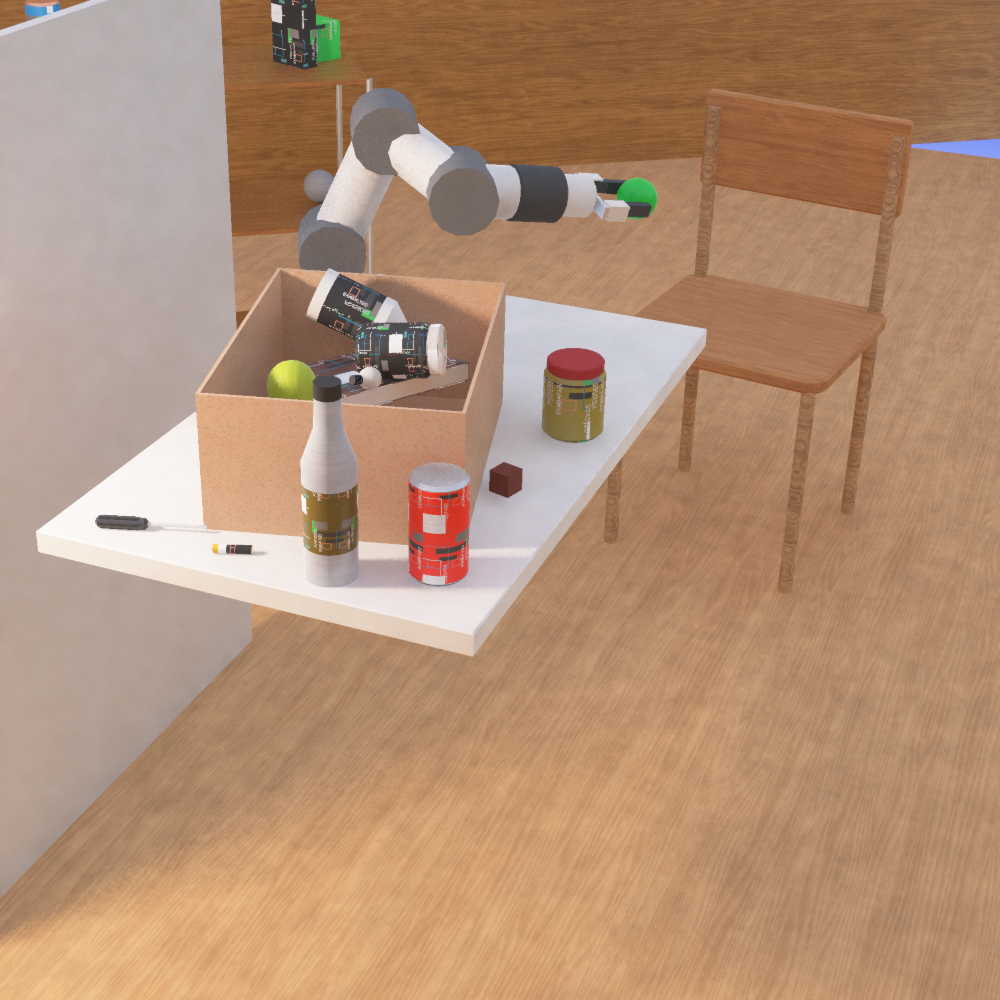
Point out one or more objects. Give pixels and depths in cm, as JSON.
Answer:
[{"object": "bulb", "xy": [367, 378], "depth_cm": 199.0}, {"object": "ball", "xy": [638, 193], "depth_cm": 230.1}]

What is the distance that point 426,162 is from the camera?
7.175 ft

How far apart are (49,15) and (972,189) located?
4.09 m

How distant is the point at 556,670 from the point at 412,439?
128.6 cm

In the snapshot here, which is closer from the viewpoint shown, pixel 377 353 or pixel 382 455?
pixel 382 455

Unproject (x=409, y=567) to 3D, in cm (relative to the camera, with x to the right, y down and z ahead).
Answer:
(-9.9, 7.4, 185.6)

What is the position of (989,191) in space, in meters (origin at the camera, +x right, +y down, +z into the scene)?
(1.634, -1.030, 5.658)

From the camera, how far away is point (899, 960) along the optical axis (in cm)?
243.9

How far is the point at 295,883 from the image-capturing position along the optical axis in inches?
100.41

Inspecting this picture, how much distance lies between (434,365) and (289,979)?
3.065ft

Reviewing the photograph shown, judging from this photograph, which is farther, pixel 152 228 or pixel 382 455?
pixel 152 228

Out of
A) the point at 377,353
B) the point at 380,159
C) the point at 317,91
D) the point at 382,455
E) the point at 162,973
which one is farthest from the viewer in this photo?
the point at 317,91

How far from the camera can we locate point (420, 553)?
1.83 meters

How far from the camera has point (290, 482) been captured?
190.2 cm

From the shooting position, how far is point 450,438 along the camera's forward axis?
1.85 metres

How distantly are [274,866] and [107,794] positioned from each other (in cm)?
33.2

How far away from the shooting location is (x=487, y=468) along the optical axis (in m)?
2.10

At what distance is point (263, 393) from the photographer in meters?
2.17
